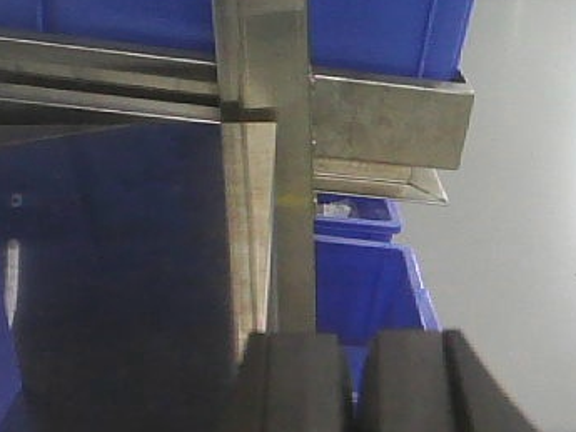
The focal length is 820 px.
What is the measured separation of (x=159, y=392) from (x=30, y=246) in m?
0.138

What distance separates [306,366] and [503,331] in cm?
158.2

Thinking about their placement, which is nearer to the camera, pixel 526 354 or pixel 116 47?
pixel 116 47

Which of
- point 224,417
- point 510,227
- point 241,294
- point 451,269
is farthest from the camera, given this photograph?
point 510,227

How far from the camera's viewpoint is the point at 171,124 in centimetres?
55.4

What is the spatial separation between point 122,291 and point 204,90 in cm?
26.4

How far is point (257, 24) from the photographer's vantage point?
0.549m

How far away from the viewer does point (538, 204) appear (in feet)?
6.799

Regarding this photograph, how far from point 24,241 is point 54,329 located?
0.272ft

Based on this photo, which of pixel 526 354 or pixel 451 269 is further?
pixel 451 269

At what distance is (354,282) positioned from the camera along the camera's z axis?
4.174 ft

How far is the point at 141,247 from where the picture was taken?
16.47 inches

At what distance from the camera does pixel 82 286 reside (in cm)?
38.8

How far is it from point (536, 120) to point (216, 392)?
94.46 inches

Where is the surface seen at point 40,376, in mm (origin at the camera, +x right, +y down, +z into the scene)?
(-94, 61, 330)

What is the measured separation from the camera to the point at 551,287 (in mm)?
1739

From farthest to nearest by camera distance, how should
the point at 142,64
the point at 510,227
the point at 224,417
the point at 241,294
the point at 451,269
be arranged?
the point at 510,227, the point at 451,269, the point at 142,64, the point at 241,294, the point at 224,417

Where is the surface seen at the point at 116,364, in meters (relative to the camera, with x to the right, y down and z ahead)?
(-0.067, 0.058, 0.336)

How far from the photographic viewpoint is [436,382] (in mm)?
105

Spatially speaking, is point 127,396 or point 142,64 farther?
point 142,64

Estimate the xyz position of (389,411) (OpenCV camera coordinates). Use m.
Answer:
(0.012, 0.023, 0.099)

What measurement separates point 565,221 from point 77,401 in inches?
72.31

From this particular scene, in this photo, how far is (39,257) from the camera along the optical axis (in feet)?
1.350
